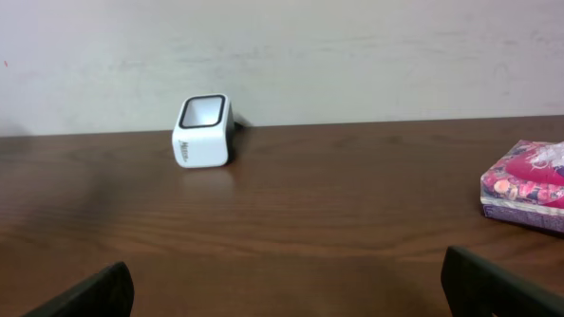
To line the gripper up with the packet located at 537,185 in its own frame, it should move 24.7 centimeters to the right and 6.4 centimeters down.
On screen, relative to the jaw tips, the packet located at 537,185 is higher.
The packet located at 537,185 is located 31.8 centimeters from the end effector's fingertips.
